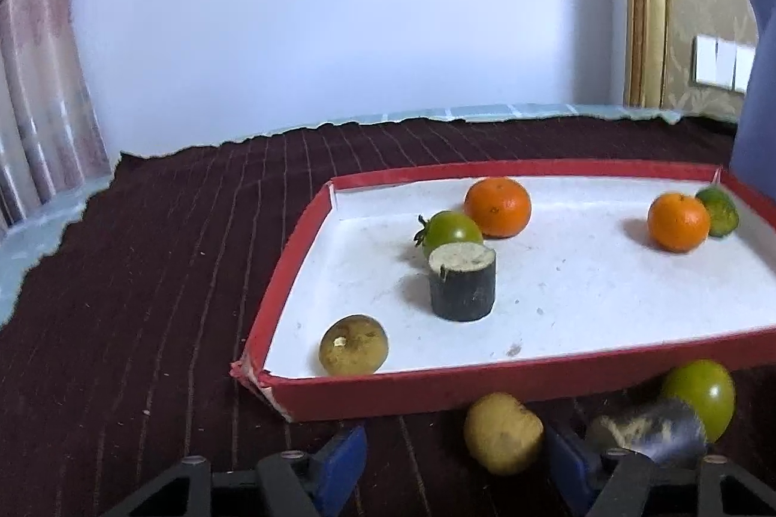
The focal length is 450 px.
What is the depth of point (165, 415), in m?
0.181
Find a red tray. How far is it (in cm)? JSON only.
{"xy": [579, 381], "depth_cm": 16.9}
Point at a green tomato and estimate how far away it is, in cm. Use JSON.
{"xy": [701, 396], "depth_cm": 14.7}
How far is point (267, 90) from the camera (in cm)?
78.0
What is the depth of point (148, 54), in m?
0.686
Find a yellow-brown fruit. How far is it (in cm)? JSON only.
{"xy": [502, 434], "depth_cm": 14.5}
